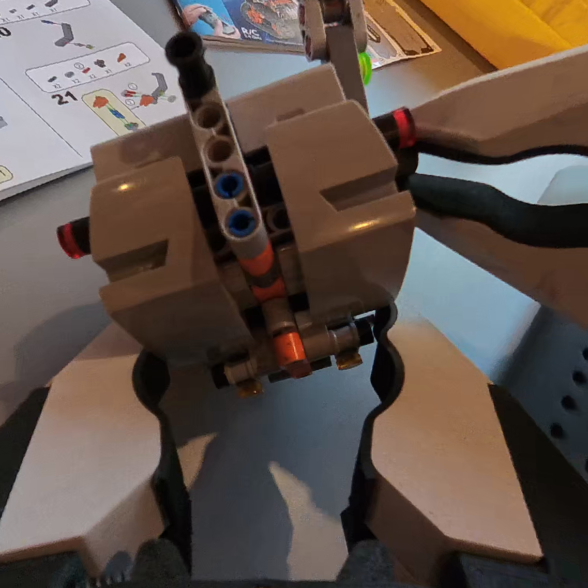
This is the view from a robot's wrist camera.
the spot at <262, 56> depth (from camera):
30.9cm
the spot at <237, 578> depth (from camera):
14.6cm
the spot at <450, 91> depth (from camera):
9.2cm
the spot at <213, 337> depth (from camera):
9.8cm
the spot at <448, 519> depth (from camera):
6.3cm
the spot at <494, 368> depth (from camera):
24.6cm
